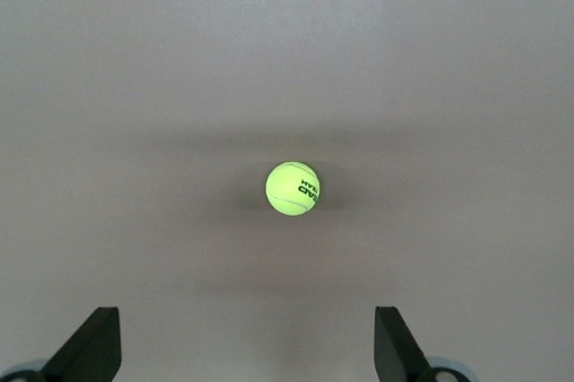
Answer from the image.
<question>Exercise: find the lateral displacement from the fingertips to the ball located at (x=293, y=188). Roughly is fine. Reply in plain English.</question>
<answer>It's 1 inch to the right.</answer>
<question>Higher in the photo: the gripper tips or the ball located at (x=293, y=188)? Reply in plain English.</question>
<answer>In the photo, the ball located at (x=293, y=188) appears higher than the gripper tips.</answer>
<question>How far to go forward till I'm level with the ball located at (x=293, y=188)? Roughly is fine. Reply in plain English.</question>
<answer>It's 12 inches.</answer>
